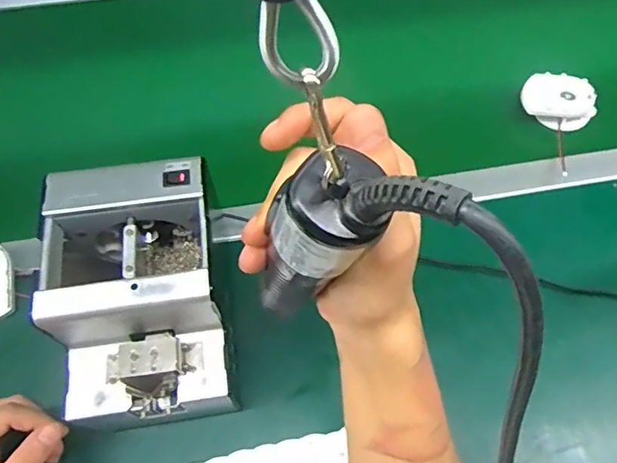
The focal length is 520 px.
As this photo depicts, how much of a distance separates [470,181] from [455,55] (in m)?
0.277

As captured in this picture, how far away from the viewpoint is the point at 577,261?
0.548 metres

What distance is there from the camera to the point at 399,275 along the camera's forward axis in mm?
236

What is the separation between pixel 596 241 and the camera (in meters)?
0.552

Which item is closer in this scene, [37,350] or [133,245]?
[133,245]

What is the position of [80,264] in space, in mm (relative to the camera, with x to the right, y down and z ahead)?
(-205, 29, 469)

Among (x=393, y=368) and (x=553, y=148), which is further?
(x=553, y=148)

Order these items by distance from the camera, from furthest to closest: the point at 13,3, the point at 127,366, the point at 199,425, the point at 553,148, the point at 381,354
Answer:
the point at 13,3 > the point at 553,148 > the point at 199,425 > the point at 127,366 > the point at 381,354

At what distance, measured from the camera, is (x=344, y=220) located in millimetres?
175

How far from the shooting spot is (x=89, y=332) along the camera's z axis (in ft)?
1.281

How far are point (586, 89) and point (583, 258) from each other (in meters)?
0.220

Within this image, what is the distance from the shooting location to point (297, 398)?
1.577 ft

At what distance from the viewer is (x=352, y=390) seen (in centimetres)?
30.7

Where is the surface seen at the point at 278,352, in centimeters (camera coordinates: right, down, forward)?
(-2.8, 11.3, 48.6)

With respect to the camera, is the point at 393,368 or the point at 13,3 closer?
the point at 393,368

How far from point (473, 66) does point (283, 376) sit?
554 millimetres

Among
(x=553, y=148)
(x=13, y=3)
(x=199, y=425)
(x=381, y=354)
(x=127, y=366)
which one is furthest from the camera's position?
(x=13, y=3)

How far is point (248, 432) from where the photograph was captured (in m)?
0.473

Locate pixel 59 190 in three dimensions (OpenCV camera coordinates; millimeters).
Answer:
(-193, -32, 403)

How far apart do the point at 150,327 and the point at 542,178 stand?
1.492 ft

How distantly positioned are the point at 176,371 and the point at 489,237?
0.308 m

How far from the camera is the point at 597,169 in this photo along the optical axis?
59.7 centimetres

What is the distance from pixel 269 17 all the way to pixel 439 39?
71.3 centimetres
